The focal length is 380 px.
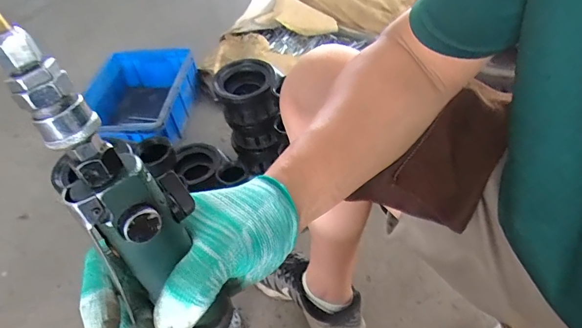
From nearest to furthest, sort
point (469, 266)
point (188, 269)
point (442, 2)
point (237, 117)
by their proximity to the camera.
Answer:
point (188, 269)
point (442, 2)
point (469, 266)
point (237, 117)

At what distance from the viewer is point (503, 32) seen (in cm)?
32.0

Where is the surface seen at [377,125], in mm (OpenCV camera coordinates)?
(78, -34, 346)

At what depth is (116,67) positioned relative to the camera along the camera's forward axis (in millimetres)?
1213

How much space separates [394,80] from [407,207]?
0.165 metres

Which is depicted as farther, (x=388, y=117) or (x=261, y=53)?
(x=261, y=53)

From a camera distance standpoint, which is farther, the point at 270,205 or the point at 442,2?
the point at 442,2

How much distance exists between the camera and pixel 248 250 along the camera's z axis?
235mm

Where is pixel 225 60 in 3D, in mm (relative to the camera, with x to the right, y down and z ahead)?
(-220, -345, 1285)

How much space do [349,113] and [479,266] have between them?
0.245 m

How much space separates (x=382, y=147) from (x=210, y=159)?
2.460 ft

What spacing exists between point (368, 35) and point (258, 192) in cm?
123.0

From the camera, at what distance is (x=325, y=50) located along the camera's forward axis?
0.484m

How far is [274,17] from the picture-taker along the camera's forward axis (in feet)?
4.262

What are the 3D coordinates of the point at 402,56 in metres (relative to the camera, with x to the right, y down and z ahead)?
(0.103, -0.099, 0.356)

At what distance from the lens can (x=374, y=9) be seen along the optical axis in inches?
50.82

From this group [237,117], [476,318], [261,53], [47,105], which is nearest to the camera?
[47,105]

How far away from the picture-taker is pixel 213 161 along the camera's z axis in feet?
3.418

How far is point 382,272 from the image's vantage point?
814mm

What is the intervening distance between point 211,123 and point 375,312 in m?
0.744

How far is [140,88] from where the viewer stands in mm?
1278

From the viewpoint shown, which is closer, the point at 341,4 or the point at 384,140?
the point at 384,140

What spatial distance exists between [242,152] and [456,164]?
0.665 m
